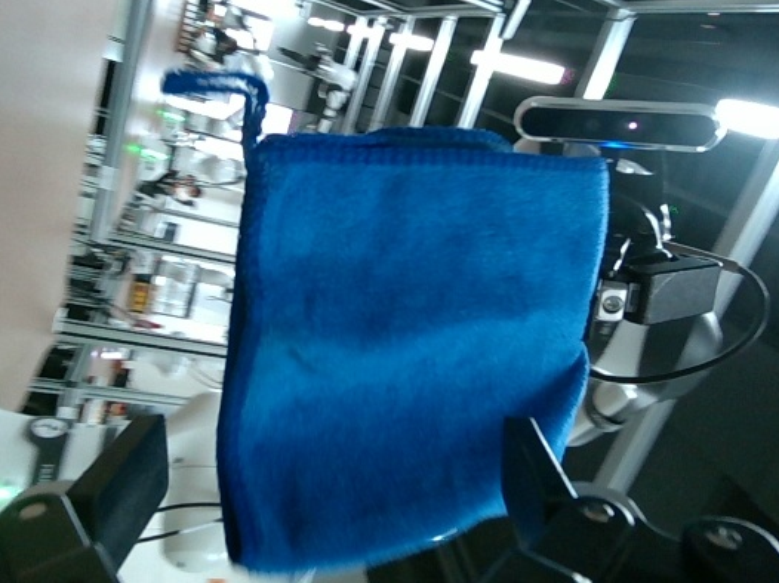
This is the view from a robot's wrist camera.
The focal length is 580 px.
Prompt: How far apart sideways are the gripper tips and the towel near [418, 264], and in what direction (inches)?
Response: 0.9 inches to the right

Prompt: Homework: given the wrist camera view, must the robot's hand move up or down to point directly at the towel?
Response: up

